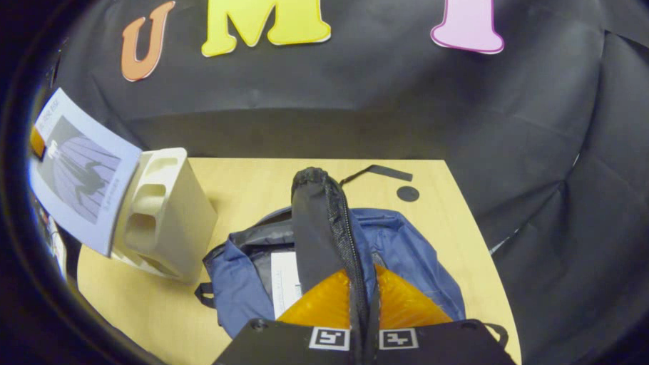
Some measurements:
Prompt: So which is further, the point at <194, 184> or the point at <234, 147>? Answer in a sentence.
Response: The point at <234, 147> is further.

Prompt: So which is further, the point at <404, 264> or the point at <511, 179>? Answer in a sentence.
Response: The point at <511, 179> is further.

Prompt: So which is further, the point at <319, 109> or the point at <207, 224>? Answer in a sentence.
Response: The point at <319, 109> is further.

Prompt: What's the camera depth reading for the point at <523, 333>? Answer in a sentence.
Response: That's 19.7 in.

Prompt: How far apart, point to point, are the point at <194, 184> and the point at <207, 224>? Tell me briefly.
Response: approx 4.3 in

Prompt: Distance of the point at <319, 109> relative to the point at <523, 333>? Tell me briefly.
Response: Roughly 49.2 in in a straight line.

